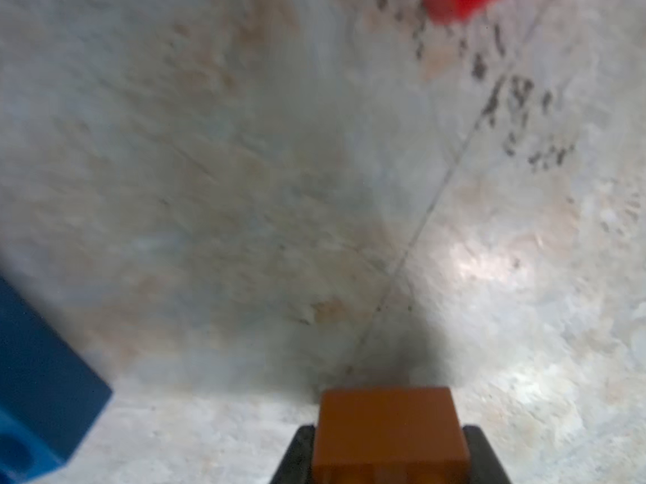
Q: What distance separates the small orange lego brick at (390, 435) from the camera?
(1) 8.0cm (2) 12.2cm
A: 1
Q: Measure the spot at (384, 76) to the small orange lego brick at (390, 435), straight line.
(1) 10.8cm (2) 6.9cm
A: 2
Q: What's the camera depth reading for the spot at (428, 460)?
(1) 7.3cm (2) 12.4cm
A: 1
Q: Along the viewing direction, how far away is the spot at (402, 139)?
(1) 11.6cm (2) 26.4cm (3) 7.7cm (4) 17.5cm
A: 3
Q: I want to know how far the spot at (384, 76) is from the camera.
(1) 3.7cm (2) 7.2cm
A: 2
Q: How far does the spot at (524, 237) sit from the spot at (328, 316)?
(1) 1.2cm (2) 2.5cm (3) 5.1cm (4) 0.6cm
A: 3
